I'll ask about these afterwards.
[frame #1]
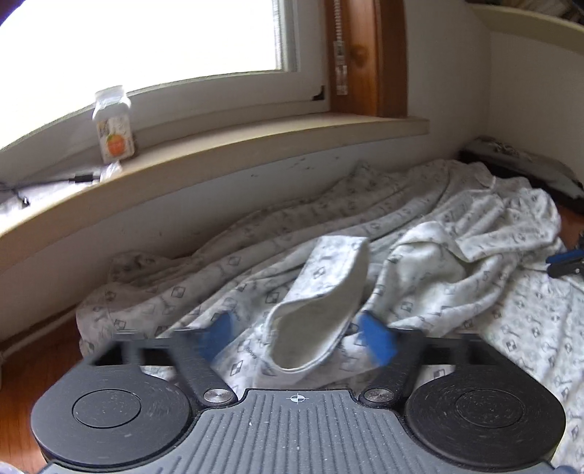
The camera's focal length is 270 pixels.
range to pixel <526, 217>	11.5 in
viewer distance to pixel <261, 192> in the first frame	12.1 in
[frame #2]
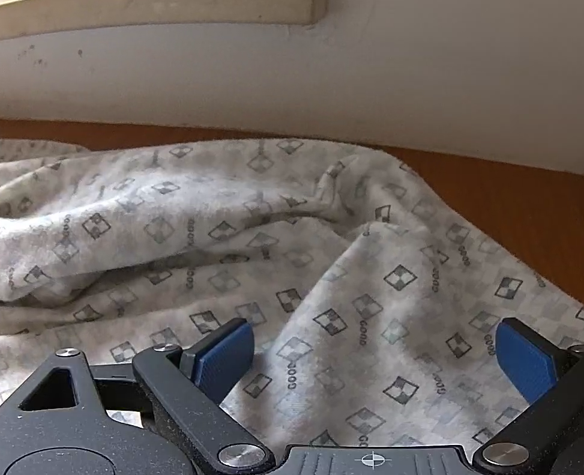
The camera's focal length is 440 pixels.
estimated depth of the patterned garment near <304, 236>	7.1 in
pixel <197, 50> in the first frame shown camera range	11.3 in
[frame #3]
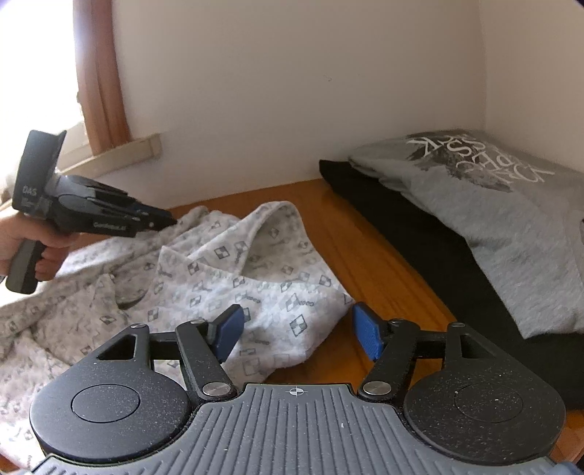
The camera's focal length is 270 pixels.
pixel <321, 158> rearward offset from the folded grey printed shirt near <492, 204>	8.6 in
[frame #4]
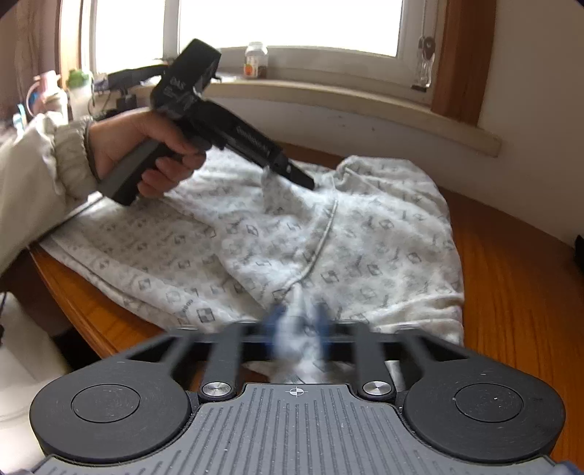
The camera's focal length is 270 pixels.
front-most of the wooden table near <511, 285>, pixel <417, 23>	the wooden table near <511, 285>
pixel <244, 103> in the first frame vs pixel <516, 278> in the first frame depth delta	5.2 in
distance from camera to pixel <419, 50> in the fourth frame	14.6 in
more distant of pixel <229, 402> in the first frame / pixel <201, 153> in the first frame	pixel <201, 153> in the first frame
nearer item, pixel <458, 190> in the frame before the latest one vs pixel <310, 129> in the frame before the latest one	pixel <458, 190> in the frame before the latest one
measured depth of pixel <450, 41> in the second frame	9.2 in
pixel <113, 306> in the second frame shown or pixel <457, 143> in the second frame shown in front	pixel <113, 306> in the second frame shown
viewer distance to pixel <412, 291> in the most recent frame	7.2 in
